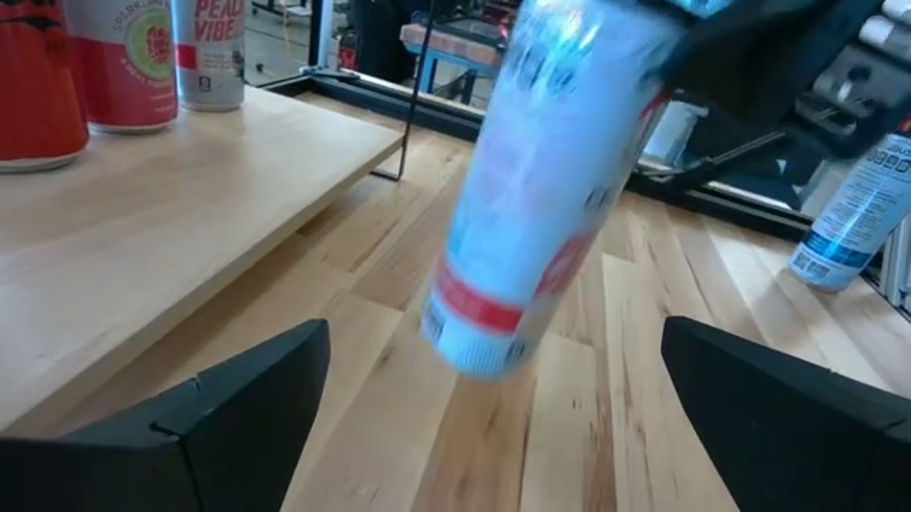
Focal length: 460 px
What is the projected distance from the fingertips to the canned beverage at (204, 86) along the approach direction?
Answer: That'd be 10.9 in.
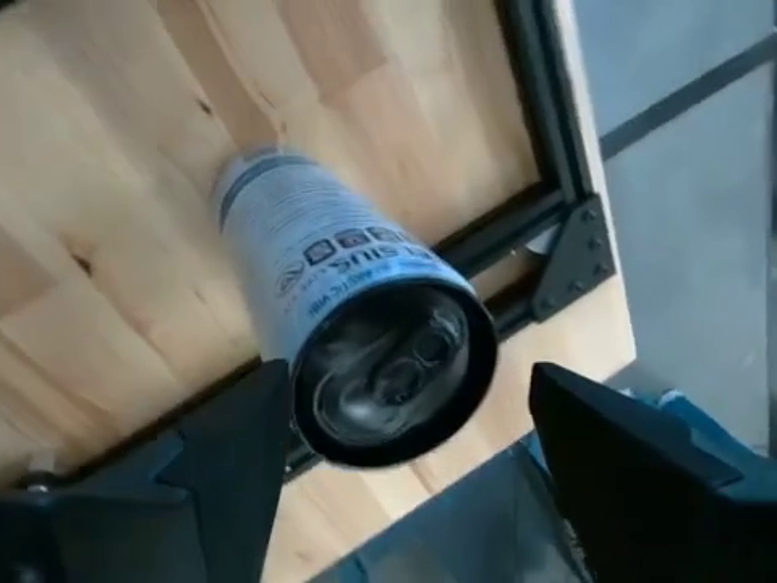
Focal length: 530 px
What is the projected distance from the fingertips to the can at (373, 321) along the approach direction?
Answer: That'd be 0.6 in.
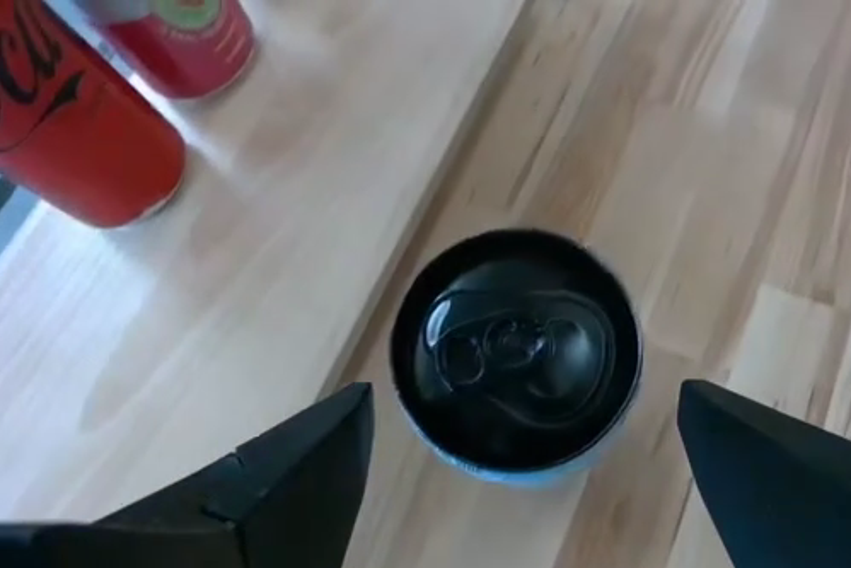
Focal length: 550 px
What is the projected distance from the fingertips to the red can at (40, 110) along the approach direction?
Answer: That'd be 4.9 in.
